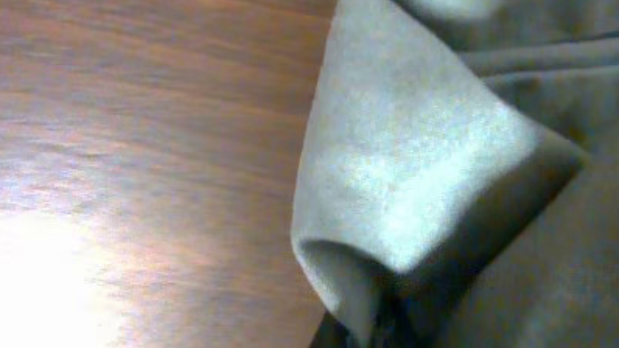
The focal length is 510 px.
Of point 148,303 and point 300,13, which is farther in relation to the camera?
point 148,303

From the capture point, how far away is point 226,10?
0.299ft

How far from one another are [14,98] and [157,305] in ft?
0.17

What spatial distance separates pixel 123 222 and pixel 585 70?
0.10 meters

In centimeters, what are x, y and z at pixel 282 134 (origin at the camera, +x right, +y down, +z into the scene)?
(-0.5, -0.8, 9.9)

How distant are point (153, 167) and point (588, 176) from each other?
0.09m

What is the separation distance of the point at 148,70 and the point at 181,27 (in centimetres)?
1.0

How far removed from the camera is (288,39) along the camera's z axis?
3.63 inches

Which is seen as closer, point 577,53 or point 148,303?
point 577,53

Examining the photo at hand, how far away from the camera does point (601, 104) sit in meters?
0.10

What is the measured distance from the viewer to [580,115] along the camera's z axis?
0.10m

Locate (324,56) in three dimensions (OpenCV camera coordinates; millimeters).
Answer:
(3, -22, 93)

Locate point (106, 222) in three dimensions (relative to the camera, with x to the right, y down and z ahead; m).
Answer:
(-0.041, 0.010, 0.109)

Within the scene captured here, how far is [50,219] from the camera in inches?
4.32

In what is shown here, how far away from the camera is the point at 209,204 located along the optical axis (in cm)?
10.6

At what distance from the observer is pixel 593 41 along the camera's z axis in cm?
9.4

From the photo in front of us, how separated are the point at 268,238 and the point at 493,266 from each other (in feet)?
0.16

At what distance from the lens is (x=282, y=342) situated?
0.390 feet

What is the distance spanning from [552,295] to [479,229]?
0.02m

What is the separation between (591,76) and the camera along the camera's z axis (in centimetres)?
9.6
